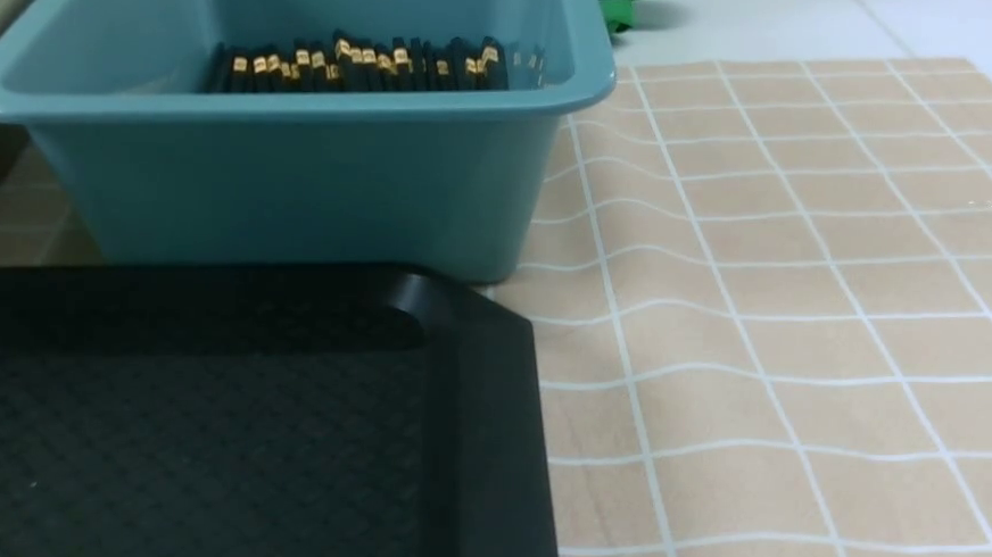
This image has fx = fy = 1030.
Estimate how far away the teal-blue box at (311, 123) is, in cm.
35.2
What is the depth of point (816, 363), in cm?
38.0
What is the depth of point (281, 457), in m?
0.343
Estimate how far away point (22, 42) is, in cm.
39.5
